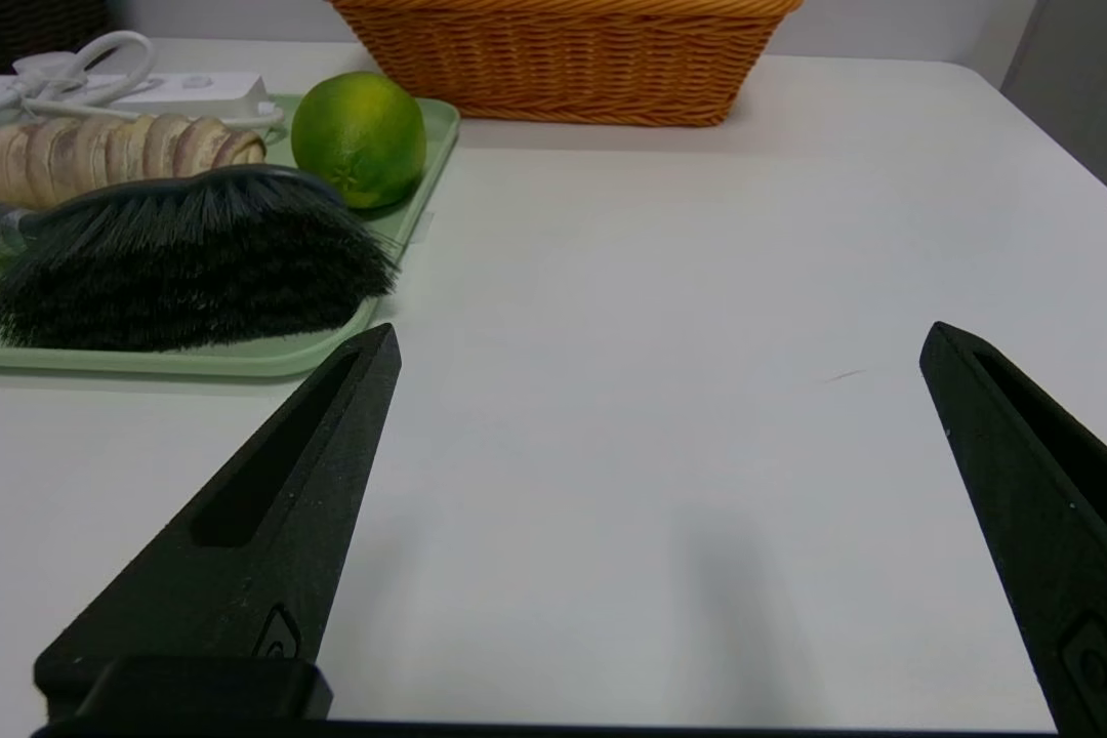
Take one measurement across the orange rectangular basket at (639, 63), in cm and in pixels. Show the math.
Real size ≈ 23.9 cm
Opposite edges: (377, 63), (753, 63)
Apparent size = 753 − 377 = 376 px
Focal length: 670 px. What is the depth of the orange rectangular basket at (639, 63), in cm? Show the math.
Depth = focal length × real size / apparent size = 670 × 23.9 / 376 = 42.6 cm
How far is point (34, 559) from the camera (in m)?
0.198
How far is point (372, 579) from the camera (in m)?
0.195
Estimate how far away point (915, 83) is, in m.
0.510
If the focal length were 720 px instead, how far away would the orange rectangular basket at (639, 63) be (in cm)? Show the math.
Depth = focal length × real size / apparent size = 720 × 23.9 / 376 = 45.8 cm
